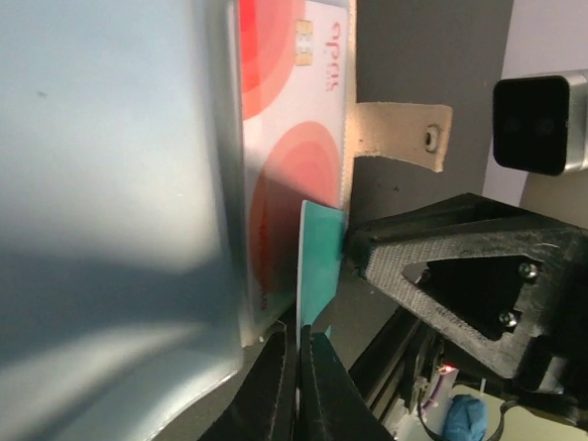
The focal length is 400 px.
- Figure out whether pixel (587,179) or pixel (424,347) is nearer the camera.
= pixel (587,179)
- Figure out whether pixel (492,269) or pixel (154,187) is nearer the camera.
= pixel (154,187)
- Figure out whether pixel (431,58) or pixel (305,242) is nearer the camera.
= pixel (305,242)
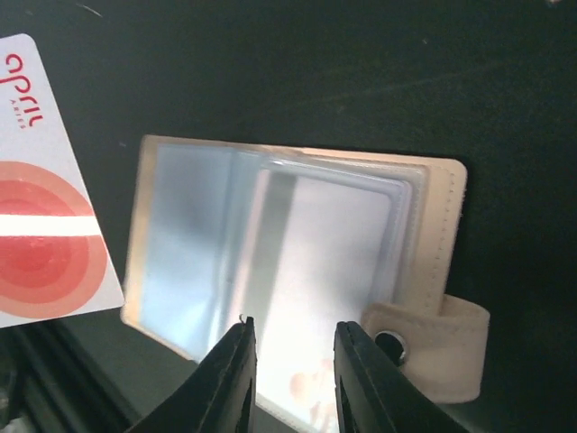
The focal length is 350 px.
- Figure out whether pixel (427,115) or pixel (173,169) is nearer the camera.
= pixel (427,115)
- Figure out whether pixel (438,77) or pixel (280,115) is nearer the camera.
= pixel (438,77)
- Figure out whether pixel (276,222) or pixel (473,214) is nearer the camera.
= pixel (473,214)
